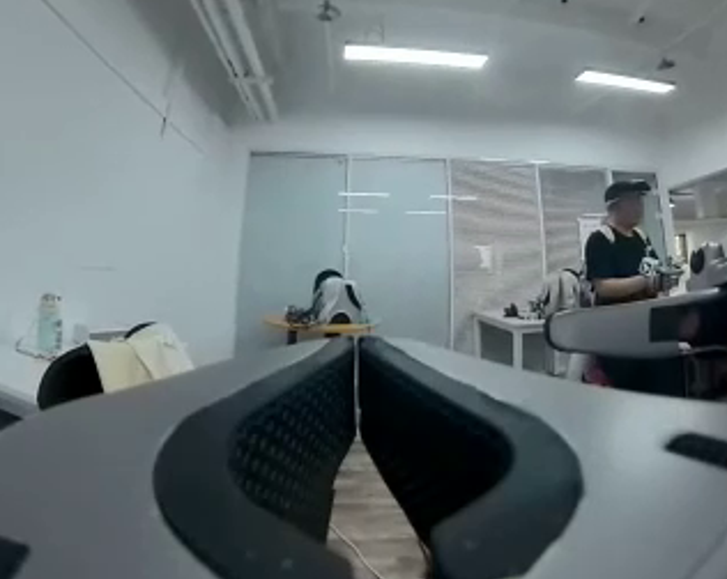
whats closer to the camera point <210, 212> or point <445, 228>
point <210, 212>

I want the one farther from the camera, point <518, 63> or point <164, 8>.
point <518, 63>

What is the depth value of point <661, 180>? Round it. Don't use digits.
three hundred eighty-four centimetres

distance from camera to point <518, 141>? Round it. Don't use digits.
three hundred sixty-two centimetres

